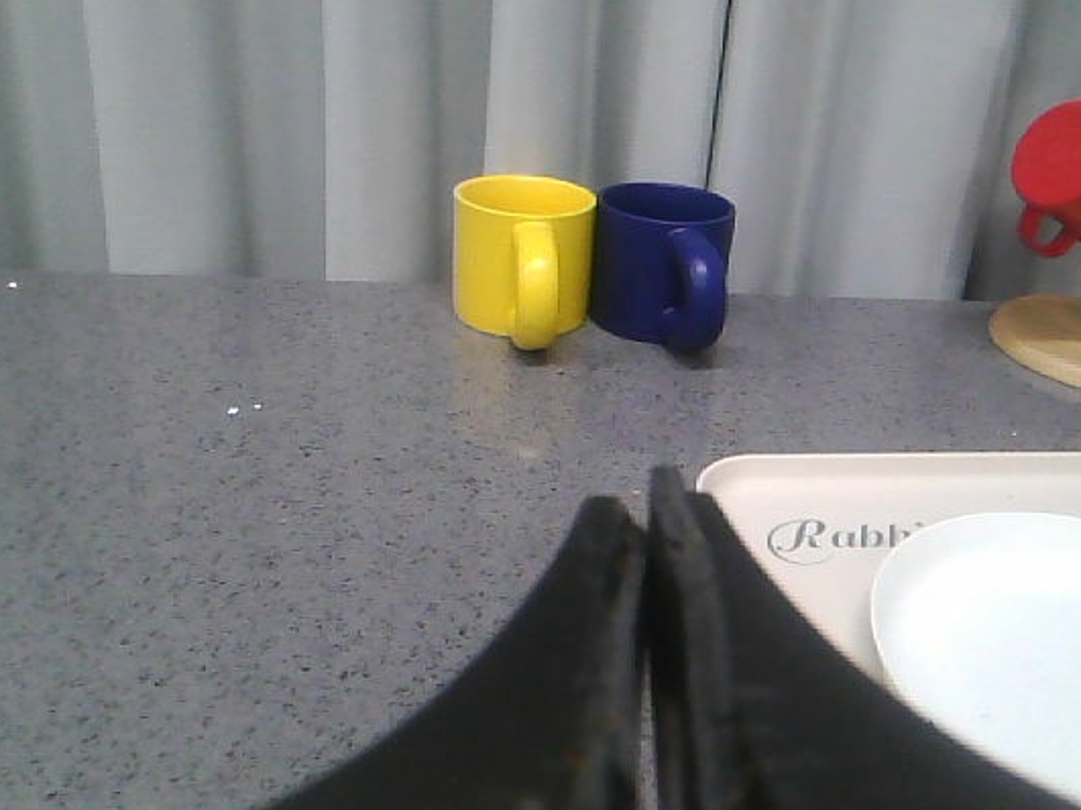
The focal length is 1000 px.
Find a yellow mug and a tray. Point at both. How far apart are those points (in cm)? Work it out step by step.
Yellow mug: at (522, 271), depth ≈ 56.0 cm
Tray: at (819, 519), depth ≈ 45.7 cm
Offset in the image plane ≈ 19.1 cm
Depth offset = 56.0 − 45.7 = 10.3 cm
Straight-line distance = √(offset in the image plane² + depth offset²) = √(19.1² + 10.3²) = 21.7 cm
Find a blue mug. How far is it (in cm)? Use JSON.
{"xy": [662, 247], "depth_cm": 59.2}
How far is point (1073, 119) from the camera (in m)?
0.575
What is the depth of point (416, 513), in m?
0.435
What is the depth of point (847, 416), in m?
0.559
